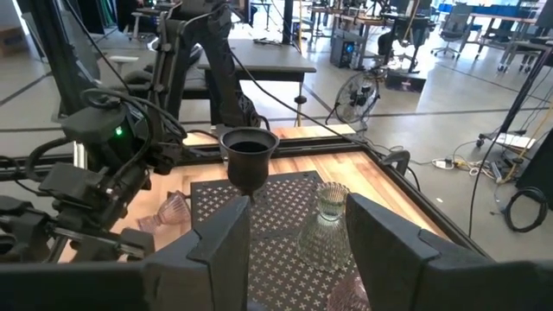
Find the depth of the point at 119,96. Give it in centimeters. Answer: Roughly 37.3 centimeters.
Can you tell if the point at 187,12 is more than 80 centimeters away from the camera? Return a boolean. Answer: False
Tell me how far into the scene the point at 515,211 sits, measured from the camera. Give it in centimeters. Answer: Roughly 194.6 centimeters.
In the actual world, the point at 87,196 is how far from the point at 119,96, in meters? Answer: Roughly 0.143 meters.
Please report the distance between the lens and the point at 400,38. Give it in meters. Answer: Roughly 4.082 meters.
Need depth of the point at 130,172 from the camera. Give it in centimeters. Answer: Roughly 37.7 centimeters.
